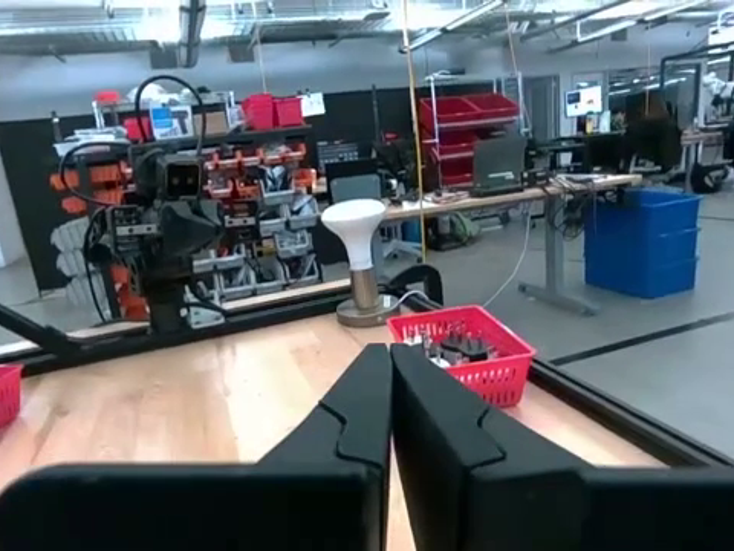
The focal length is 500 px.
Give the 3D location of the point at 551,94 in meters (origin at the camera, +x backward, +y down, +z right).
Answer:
(-5.051, -1.809, 1.830)

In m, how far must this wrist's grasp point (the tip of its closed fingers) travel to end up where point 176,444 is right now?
0.43

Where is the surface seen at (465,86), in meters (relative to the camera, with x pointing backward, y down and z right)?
(-4.911, -1.846, 0.955)

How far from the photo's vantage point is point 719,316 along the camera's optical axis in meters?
2.62

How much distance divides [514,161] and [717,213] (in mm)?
3156

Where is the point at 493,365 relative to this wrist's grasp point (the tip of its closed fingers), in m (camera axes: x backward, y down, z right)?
(-0.343, 0.061, 0.108)

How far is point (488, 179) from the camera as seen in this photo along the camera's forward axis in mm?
2805

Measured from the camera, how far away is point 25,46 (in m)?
3.98

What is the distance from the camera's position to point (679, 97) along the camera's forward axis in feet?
16.59

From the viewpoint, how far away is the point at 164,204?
22.23 inches

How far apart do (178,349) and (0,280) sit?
4.48 meters

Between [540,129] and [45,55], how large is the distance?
184.75 inches

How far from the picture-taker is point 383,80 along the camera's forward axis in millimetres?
4937

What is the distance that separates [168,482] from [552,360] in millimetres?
2482

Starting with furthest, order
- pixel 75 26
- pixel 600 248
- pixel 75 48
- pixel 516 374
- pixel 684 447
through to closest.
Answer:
pixel 75 48 > pixel 75 26 > pixel 600 248 > pixel 516 374 > pixel 684 447

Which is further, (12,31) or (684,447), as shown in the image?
(12,31)

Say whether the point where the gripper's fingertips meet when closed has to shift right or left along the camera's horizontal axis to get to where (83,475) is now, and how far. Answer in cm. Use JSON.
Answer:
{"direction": "left", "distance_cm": 2.4}

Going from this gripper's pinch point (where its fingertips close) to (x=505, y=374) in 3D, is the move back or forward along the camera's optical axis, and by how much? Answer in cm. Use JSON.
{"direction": "forward", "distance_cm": 35.0}

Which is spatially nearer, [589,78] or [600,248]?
[600,248]

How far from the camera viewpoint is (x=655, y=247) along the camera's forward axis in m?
2.85

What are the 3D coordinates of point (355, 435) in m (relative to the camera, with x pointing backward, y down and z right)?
(-0.065, 0.021, -0.002)

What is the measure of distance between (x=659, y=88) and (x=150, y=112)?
16.071ft

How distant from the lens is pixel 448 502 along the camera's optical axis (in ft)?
0.21

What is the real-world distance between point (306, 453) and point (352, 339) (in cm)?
62.8

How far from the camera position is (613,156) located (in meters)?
4.41

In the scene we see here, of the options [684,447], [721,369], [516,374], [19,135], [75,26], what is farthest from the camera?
[75,26]

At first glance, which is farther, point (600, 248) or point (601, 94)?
point (601, 94)
